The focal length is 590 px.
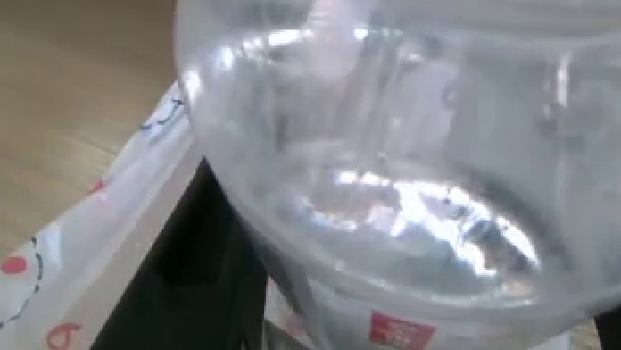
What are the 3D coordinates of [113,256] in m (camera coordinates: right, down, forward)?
(-0.099, 0.040, 0.312)

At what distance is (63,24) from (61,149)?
0.142 meters

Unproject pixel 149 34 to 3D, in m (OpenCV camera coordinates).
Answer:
(-0.133, -0.119, 0.496)

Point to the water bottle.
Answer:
[488,172]

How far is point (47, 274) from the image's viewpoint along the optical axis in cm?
29.4

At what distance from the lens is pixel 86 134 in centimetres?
46.0

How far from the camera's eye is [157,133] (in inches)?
12.37

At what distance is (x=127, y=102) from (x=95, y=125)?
29mm

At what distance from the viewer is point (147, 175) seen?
12.39 inches

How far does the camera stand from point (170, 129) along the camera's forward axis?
31.5cm

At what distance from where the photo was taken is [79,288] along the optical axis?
0.305 m

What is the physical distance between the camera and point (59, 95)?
0.490 metres

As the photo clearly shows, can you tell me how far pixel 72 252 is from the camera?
300 millimetres
